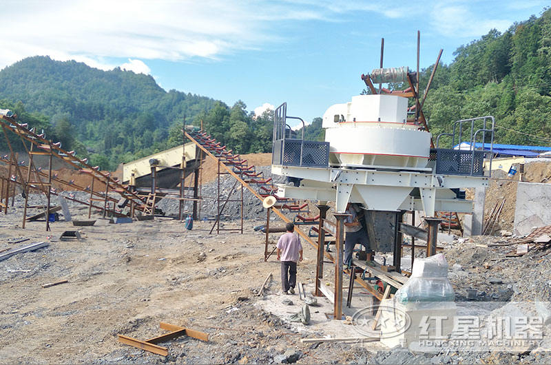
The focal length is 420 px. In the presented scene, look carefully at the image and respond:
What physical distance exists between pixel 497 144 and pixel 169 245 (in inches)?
980

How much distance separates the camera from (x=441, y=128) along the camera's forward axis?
38.9 m

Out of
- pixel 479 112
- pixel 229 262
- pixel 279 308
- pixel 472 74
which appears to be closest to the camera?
pixel 279 308

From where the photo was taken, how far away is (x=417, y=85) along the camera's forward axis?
737 cm

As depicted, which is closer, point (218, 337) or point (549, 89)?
point (218, 337)

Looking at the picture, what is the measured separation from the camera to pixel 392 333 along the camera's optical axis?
19.2 ft

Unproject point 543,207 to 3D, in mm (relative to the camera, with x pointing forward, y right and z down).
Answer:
(14852, 9505, 891)

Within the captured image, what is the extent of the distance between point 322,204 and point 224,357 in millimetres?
3869

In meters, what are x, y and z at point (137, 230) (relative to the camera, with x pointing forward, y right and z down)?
(18.27, -6.02, 2.09)

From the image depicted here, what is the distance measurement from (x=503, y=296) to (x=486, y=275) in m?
1.96

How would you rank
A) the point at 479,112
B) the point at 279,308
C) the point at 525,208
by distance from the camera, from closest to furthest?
the point at 279,308, the point at 525,208, the point at 479,112

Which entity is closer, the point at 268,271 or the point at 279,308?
the point at 279,308

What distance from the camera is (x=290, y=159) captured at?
702cm

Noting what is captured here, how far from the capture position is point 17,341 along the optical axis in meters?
6.59

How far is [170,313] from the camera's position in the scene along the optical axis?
786cm

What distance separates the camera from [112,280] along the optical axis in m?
10.6

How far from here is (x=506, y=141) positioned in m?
35.7

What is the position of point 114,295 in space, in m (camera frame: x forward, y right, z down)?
(9.31, -3.57, 2.50)

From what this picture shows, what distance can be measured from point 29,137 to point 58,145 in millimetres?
1147

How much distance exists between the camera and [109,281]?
10.5 m

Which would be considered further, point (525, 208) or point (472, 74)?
point (472, 74)

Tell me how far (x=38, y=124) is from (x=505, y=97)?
53043 mm

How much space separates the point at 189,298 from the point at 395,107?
5.71 metres
